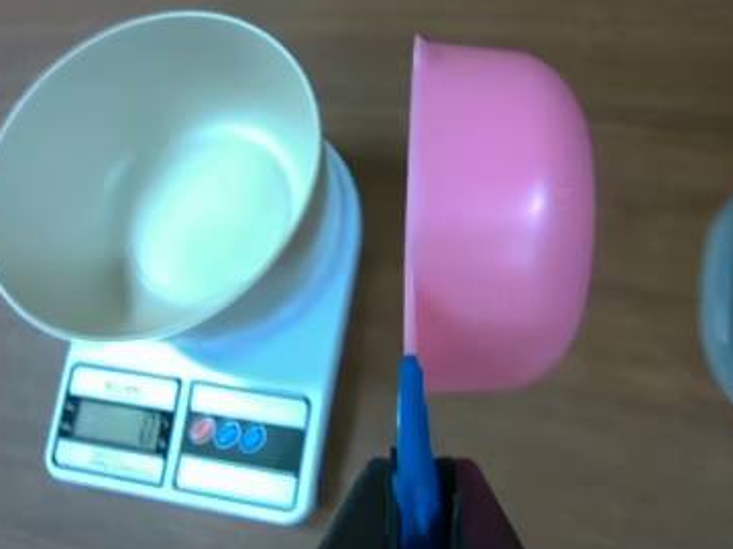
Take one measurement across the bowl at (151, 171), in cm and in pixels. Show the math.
Real span: about 16.6 cm
Opposite edges: (17, 310), (282, 45)
Span in the image = sqrt((282 - 17)^2 + (310 - 45)^2) = 375 px
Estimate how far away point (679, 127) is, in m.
0.369
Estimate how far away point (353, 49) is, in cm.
42.5
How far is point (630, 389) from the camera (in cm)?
32.8
